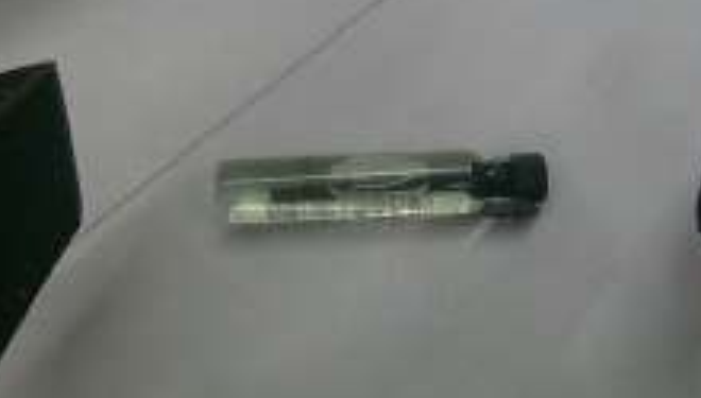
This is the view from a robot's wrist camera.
Is the spot at column 492, row 218 out past 21 cm from the camera? (Y/N) -> N
Camera-to-spot at column 670, row 125 range? Roughly is fine. -> ~12 cm
Where along the depth axis is the spot at column 425, row 351, counting from the camera? Roughly is fine. -> ~11 cm
How far away does the spot at column 399, row 138 sit from the point where this was shot? Roughly is fine. -> ~12 cm
